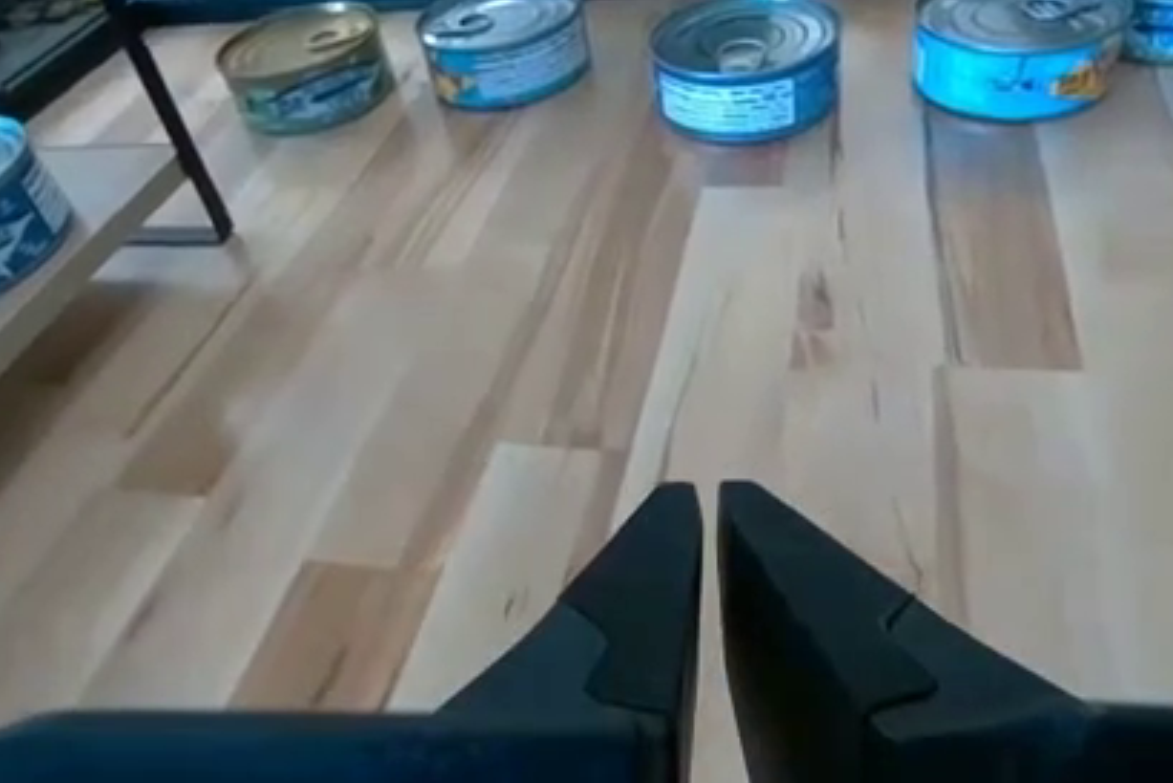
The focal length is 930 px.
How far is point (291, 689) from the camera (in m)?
0.239
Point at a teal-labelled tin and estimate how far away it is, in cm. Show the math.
Location: (500, 30)
Edges: (428, 61), (584, 23)
Size in pixels = √((584 - 428)² + (61 - 23)²) = 161 px
Real size ≈ 7.9 cm
Depth = focal length × real size / size in pixels = 930 × 7.9 / 161 = 45.6 cm
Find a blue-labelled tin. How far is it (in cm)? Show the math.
Location: (749, 44)
Edges: (655, 65), (836, 65)
Size in pixels = 836 - 655 = 181 px
Real size ≈ 7.8 cm
Depth = focal length × real size / size in pixels = 930 × 7.8 / 181 = 40.1 cm
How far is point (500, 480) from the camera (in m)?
0.282
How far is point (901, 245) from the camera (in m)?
0.337
